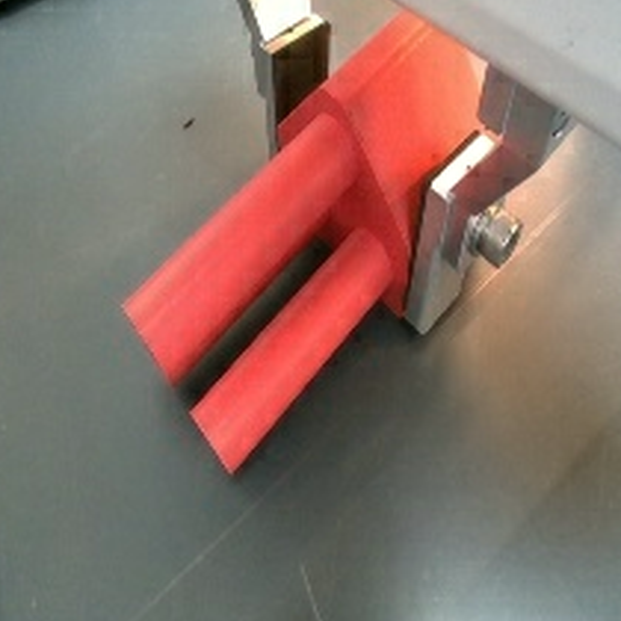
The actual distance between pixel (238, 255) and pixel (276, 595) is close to 2.5in.
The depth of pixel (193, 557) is 4.5in.
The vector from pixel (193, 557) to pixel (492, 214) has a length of 4.0in.
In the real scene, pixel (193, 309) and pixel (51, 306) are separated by 2.8in, point to point.
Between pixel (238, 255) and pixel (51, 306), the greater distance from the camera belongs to pixel (51, 306).
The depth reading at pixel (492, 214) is 4.7in.
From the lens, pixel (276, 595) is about 4.3in away.
